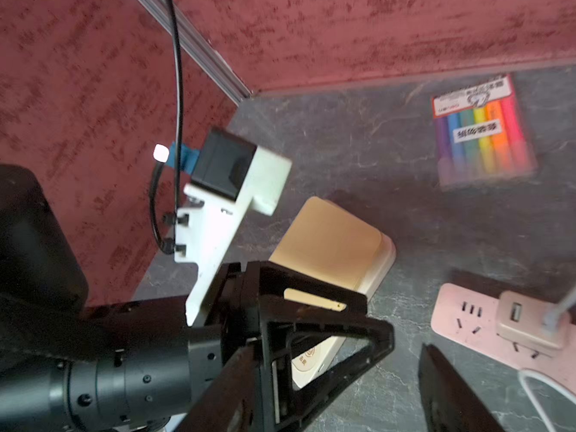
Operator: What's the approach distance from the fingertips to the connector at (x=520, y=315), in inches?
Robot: The forward offset of the connector at (x=520, y=315) from the gripper's fingertips along the approach axis is 3.3 in.
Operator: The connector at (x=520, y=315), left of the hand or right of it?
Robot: In the photo, the connector at (x=520, y=315) is found to the right of the gripper.
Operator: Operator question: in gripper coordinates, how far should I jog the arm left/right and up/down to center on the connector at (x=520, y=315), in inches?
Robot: To center the connector at (x=520, y=315) on the tool axis, the gripper moves 5.0 in to the right and 2.7 in down.
